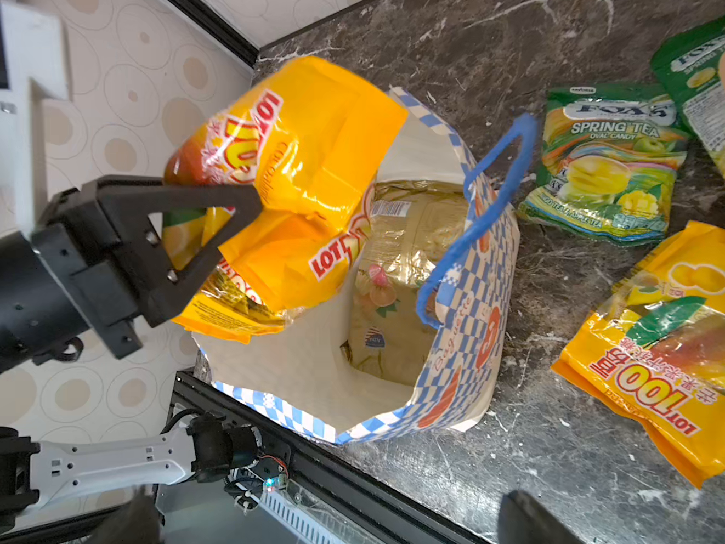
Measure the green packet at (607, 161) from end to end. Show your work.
Real size ≈ 15.3 cm
Edge pixels: (588, 236), (627, 84)
Size in the image = sqrt((627 - 588)^2 + (236 - 84)^2) = 157 px
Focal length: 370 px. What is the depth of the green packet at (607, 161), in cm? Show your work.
Depth = focal length * real size / size in the image = 370 * 15.3 / 157 = 36.1 cm
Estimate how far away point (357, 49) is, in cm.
64.6
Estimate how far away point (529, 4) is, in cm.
46.4
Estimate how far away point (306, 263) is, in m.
0.214
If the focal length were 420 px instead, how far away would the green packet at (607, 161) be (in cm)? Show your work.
Depth = focal length * real size / size in the image = 420 * 15.3 / 157 = 40.9 cm
